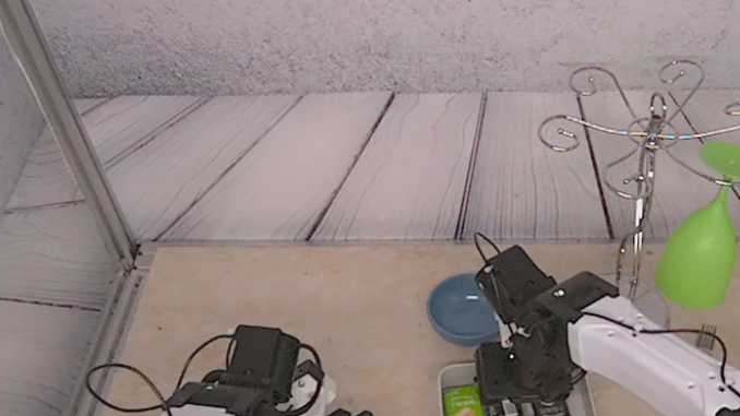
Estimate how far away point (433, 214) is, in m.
1.24
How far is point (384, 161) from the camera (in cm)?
116.3
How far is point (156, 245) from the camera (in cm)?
127.4
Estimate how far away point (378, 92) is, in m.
1.08
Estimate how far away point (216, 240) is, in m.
1.28
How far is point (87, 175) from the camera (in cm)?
114.6
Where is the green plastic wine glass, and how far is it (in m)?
(697, 271), 0.905 m
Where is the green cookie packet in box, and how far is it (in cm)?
(464, 408), 101.1 cm
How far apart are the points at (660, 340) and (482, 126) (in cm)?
52.8
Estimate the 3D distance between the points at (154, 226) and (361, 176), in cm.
34.2
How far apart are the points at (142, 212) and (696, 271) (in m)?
0.81
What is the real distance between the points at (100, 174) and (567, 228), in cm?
68.0
